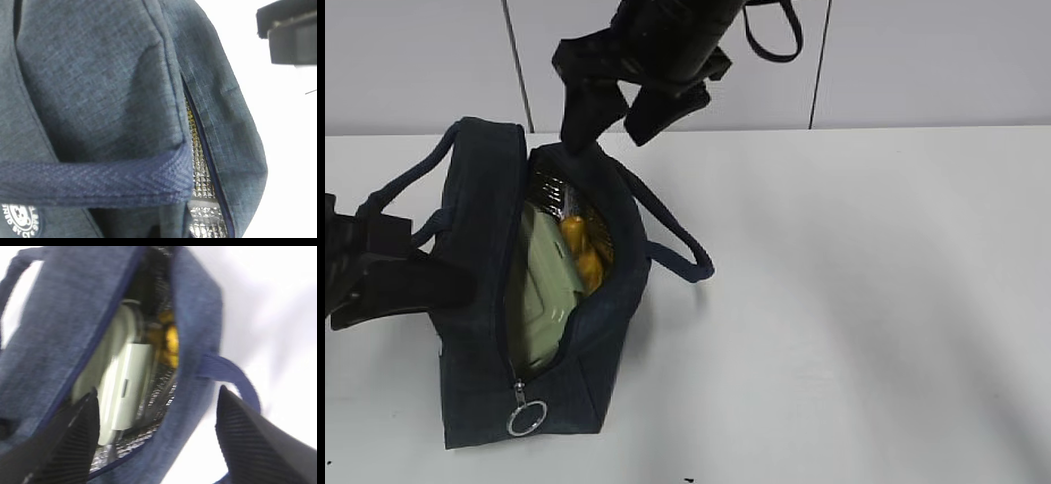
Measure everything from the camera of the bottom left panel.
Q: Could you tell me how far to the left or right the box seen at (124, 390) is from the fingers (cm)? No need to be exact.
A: About 3 centimeters left.
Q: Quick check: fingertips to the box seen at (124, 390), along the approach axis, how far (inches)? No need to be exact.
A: I'd say 4 inches.
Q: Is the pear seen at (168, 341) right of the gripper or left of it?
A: Easy: right.
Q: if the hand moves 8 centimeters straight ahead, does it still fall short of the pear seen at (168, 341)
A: Yes.
